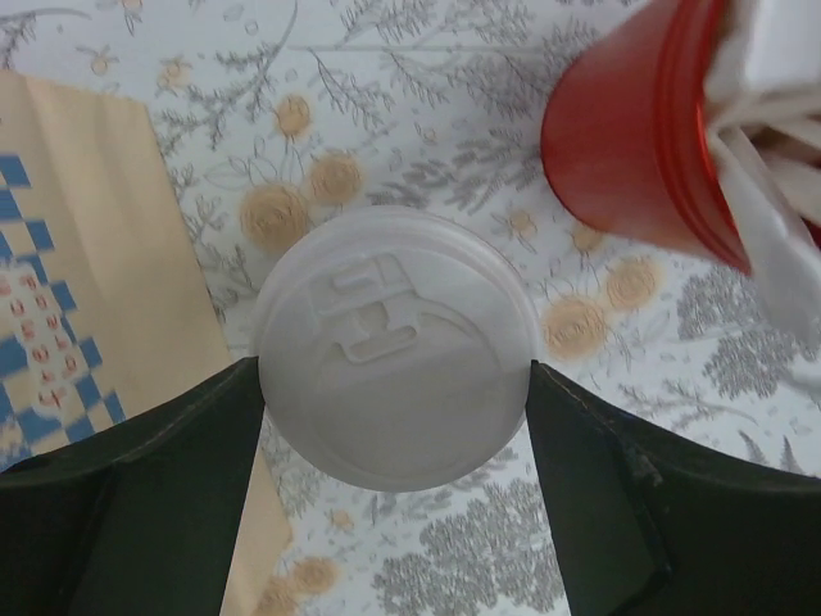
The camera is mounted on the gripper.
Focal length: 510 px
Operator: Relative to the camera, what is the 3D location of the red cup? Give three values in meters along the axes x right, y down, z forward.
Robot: (0.075, -0.051, 0.166)
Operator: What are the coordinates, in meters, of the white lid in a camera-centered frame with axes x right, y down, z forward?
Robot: (-0.001, 0.007, 0.139)
